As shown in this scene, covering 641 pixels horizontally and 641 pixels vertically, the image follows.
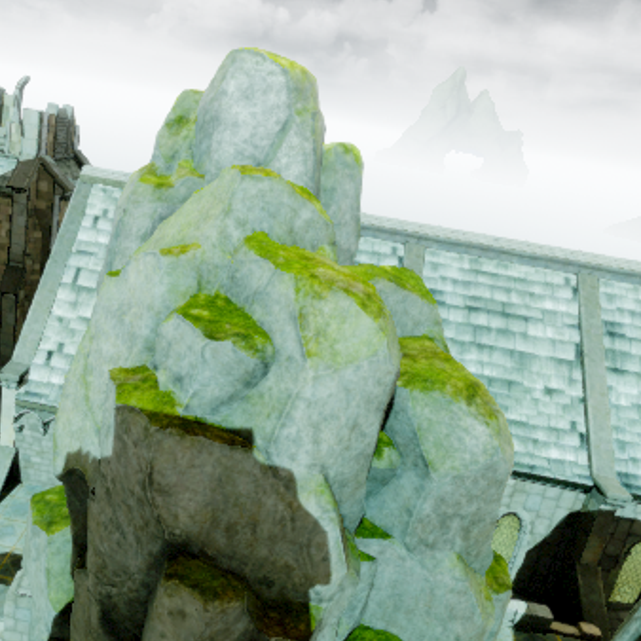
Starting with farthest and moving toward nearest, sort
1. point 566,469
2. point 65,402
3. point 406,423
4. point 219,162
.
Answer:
1. point 566,469
2. point 219,162
3. point 65,402
4. point 406,423

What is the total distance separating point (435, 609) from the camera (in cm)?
1012

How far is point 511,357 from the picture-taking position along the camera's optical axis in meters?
21.1

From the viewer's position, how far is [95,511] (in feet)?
28.7

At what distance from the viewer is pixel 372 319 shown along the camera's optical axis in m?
7.94

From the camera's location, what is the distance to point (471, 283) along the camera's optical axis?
21.8 m

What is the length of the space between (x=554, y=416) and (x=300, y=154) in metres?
13.5

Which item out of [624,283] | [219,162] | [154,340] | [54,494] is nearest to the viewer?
[154,340]

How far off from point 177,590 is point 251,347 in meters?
3.03

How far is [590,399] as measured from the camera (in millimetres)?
20727

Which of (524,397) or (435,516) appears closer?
(435,516)

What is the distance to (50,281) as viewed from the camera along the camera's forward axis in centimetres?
1913

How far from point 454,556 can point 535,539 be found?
11955 mm

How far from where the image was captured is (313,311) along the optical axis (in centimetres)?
788

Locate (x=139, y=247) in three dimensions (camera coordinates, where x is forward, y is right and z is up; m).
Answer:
(10.84, -3.40, 1.37)

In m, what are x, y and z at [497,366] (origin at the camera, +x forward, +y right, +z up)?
(20.92, 5.56, -1.41)

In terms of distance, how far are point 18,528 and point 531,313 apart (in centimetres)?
1761

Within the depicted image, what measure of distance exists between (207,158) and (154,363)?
4622 mm

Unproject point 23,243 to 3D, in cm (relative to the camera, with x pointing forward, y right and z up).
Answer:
(2558, -1345, 349)

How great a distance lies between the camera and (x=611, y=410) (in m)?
21.0

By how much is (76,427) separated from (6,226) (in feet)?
63.9

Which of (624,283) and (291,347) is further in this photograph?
(624,283)
